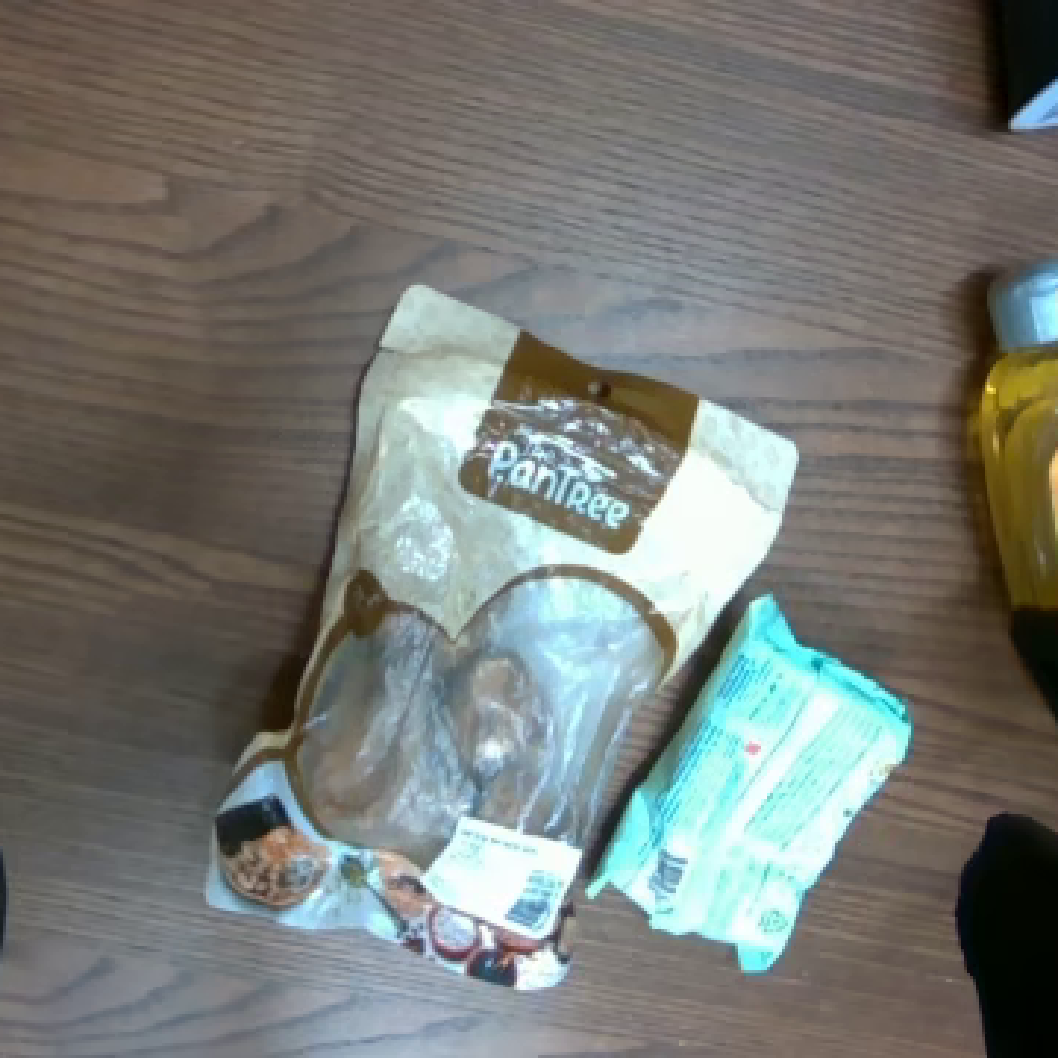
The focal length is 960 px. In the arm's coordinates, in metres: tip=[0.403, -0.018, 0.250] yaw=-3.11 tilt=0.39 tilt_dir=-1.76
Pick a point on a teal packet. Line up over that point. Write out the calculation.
Teal packet: pixel (780, 759)
Where the gripper would land: (386, 579)
Gap right in the picture ≈ 0.140 m
Gap up in the picture ≈ -0.065 m
Picture right, in the arm's axes = (cos(yaw), sin(yaw)) = (cos(-3.11), sin(-3.11)) = (-1.000, -0.032)
Picture up, in the arm's axes = (-sin(yaw), cos(yaw)) = (0.032, -1.000)
Move = gap right · picture right + gap up · picture up = 0.140 · (-1.000, -0.032) + (-0.065) · (0.032, -1.000) = (-0.142, 0.061) m
Target = tip + move = (0.403, -0.018) + (-0.142, 0.061) = (0.261, 0.043) m
Distance to move = √((-0.142)² + 0.061²) = 0.155 m
Already lined up (within 0.02 m)? 0.155 ≥ 0.02, so no
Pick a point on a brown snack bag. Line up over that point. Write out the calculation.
Brown snack bag: pixel (565, 495)
Where the gripper would land: (386, 579)
Gap right in the picture ≈ 0.063 m
Gap up in the picture ≈ 0.028 m
Picture right, in the arm's axes = (cos(yaw), sin(yaw)) = (cos(-3.11), sin(-3.11)) = (-1.000, -0.032)
Picture up, in the arm's axes = (-sin(yaw), cos(yaw)) = (0.032, -1.000)
Move = gap right · picture right + gap up · picture up = 0.063 · (-1.000, -0.032) + 0.028 · (0.032, -1.000) = (-0.062, -0.030) m
Target = tip + move = (0.403, -0.018) + (-0.062, -0.030) = (0.341, -0.048) m
Distance to move = √((-0.062)² + (-0.030)²) = 0.069 m
Already lined up (within 0.02 m)? 0.069 ≥ 0.02, so no
